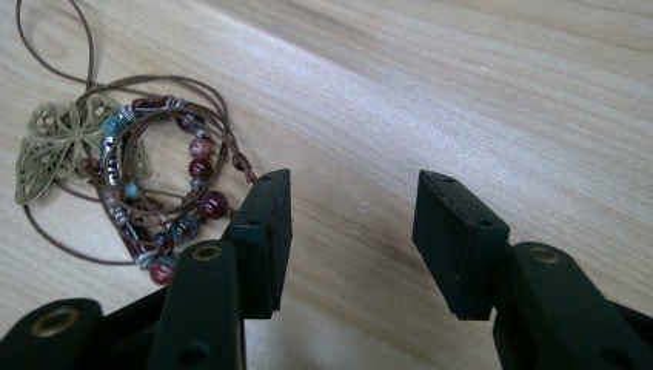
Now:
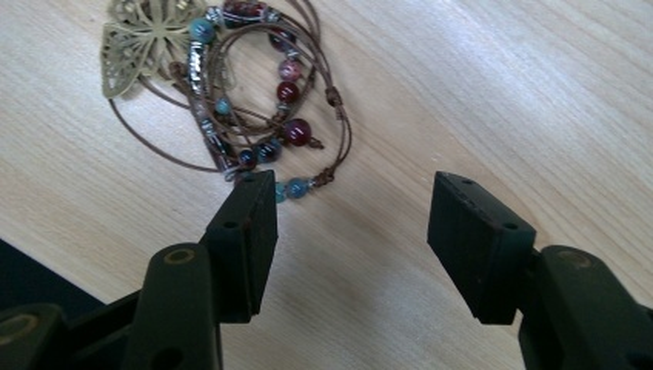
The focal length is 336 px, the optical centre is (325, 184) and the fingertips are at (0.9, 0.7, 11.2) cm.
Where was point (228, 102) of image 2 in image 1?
[138, 185]
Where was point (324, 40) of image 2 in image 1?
[232, 119]
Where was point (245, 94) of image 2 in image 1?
[162, 180]
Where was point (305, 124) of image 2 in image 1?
[220, 195]
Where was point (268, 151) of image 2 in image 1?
[184, 229]
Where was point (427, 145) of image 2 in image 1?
[350, 197]
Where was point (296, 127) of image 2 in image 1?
[210, 199]
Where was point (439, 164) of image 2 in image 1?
[368, 213]
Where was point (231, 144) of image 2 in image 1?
[146, 226]
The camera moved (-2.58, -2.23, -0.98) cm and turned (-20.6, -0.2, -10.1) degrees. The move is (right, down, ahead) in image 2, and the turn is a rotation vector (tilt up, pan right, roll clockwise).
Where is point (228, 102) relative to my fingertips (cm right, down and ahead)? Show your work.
In image 1: (138, 185)
Lens distortion: small
Corrected for the turn = (138, 185) rotated by (20.6, 0.2, 10.1) degrees = (138, 23)
Parallax in x = 138 − 228 = -90 px
Pixels from centre = 138 − 325 = -187 px
Depth = (focal length × move right − pixels from centre × move ahead) / parallax = (336 × (-2.58) − (-187) × (-0.98)) / (-90) = (-866.88 − 183.26) / (-90) = -1050.14 / (-90) = 11.7 cm
Right of the camera = (x − centre x) × depth / focal length = (228 − 325) × 11.7 / 336 = -3.4 cm
Down from the camera = (y − centre y) × depth / focal length = (102 − 184) × 11.7 / 336 = -2.9 cm
From the fingertips = (right, down, depth) − fingertips = (-3.4, -2.9, 11.7) − (0.9, 0.7, 11.2) = (-4.3, -3.6, 0.5) cm
Between the fingers? no
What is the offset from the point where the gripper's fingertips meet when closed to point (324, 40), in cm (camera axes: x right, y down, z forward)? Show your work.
In image 1: (232, 119)
Lens distortion: small
Corrected for the turn = (232, 119) rotated by (20.6, 0.2, 10.1) degrees = (245, -41)
Parallax in y = -41 − 40 = -81 px
Pixels from centre = -41 − 184 = -225 px
Depth = (focal length × move down − pixels from centre × move ahead) / parallax = (336 × (-2.23) − (-225) × (-0.98)) / (-81) = (-749.28 − 220.5) / (-81) = -969.78 / (-81) = 12.0 cm
Right of the camera = (x − centre x) × depth / focal length = (324 − 325) × 12.0 / 336 = 0.0 cm
Down from the camera = (y − centre y) × depth / focal length = (40 − 184) × 12.0 / 336 = -5.1 cm
From the fingertips = (right, down, depth) − fingertips = (0.0, -5.1, 12.0) − (0.9, 0.7, 11.2) = (-0.9, -5.8, 0.8) cm
Between the fingers? no
